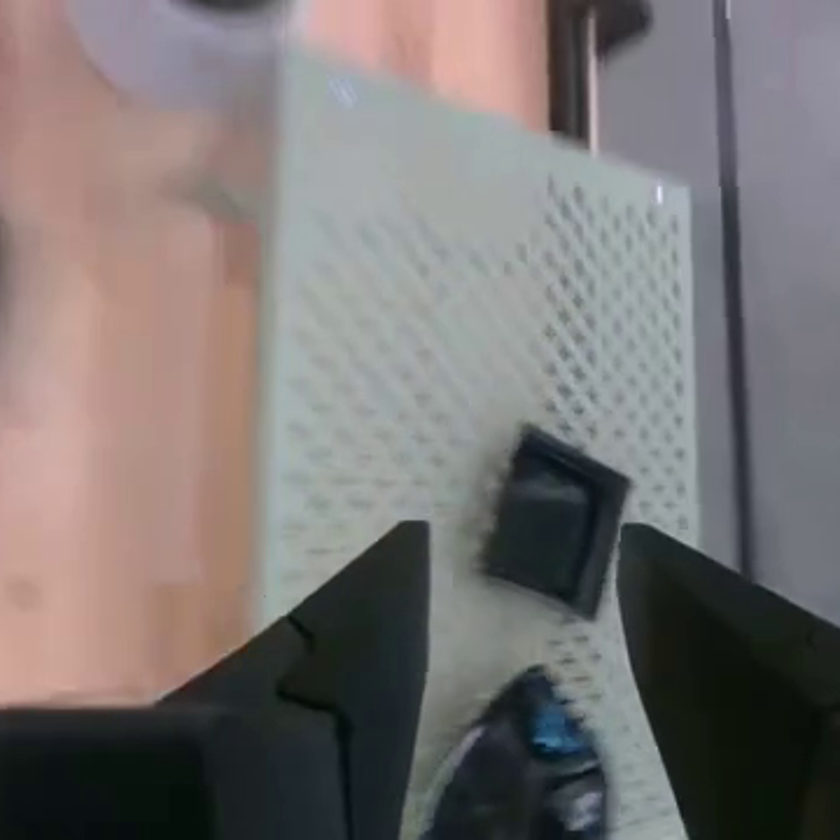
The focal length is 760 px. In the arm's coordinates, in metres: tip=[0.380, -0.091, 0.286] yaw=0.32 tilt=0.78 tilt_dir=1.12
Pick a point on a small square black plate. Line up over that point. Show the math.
Small square black plate: pixel (549, 551)
Going straight down, the gripper lands at: (117, 559)
Error right in the picture ≈ 0.136 m
Error up in the picture ≈ 0.003 m
Picture right, in the arm's axes = (cos(yaw), sin(yaw)) = (cos(0.32), sin(0.32)) = (0.949, 0.315)
Picture up, in the arm's axes = (-sin(yaw), cos(yaw)) = (-0.315, 0.949)
Move = error right * picture right + error up * picture up = 0.136 * (0.949, 0.315) + 0.003 * (-0.315, 0.949) = (0.128, 0.046) m
Target = tip + move = (0.380, -0.091) + (0.128, 0.046) = (0.508, -0.045) m
Length of the move = sqrt(0.128^2 + 0.046^2) = 0.136 m
Lined up before moving (within 0.02 m)? 0.136 >= 0.02, so no
